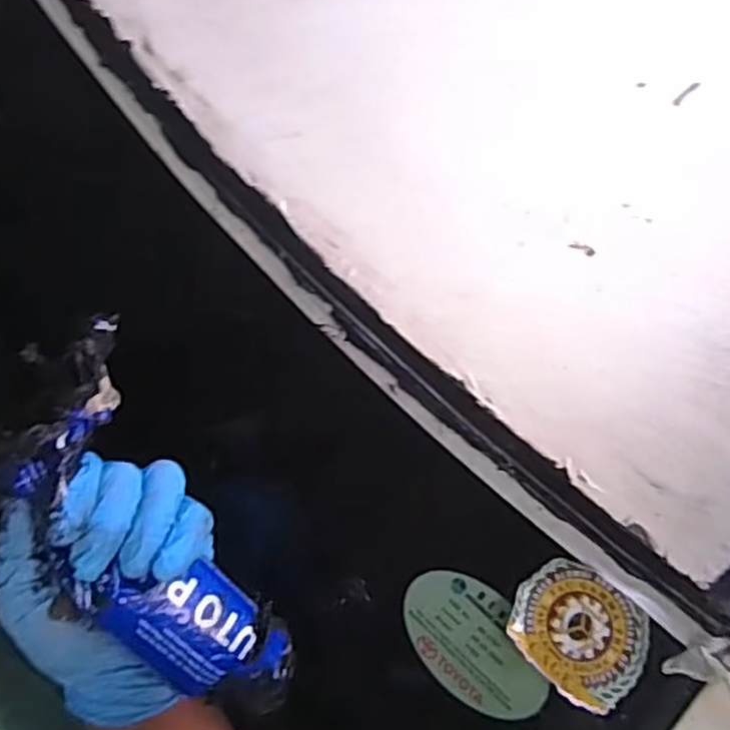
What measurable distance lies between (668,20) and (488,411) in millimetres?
333

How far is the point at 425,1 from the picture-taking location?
1.709 feet

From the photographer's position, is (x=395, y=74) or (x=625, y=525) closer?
(x=625, y=525)

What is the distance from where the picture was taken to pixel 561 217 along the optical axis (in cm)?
44.9

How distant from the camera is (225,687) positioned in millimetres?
371

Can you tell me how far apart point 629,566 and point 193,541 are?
226 millimetres

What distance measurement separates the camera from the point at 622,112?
0.47 m

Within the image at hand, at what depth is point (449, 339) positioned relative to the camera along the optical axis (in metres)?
0.43

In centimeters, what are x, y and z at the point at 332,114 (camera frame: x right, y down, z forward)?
(-2.3, -18.0, 49.8)

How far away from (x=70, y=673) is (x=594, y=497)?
28.1 cm

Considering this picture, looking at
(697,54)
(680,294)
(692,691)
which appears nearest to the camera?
(692,691)

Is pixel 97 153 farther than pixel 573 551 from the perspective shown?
Yes

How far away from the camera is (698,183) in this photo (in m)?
0.45

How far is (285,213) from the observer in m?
0.48

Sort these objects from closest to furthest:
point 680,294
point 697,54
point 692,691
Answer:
1. point 692,691
2. point 680,294
3. point 697,54

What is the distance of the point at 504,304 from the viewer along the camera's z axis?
1.433 ft

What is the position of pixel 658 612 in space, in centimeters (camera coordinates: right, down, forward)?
(15.5, 12.9, 38.7)

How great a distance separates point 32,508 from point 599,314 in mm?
320

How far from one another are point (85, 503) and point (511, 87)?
375 mm

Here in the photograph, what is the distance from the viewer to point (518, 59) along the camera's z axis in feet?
1.62

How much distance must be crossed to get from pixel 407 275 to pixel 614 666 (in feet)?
0.81

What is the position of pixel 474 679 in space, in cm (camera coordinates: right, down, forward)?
(6.0, 16.8, 40.4)

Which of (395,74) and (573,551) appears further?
(395,74)
